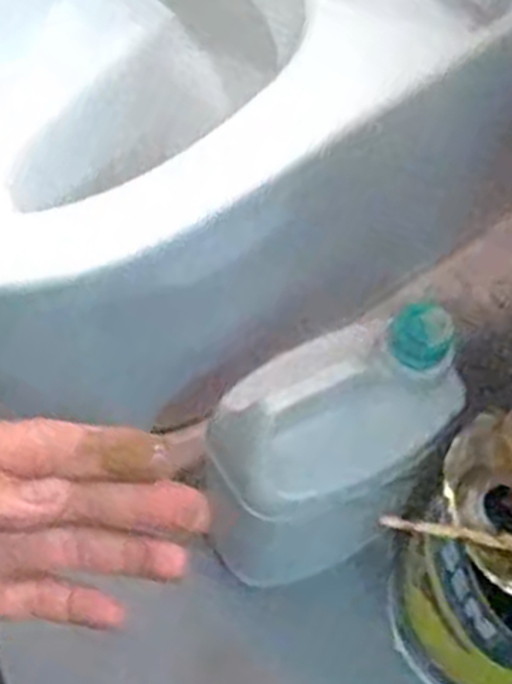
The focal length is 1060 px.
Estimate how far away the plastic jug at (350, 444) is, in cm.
77.3
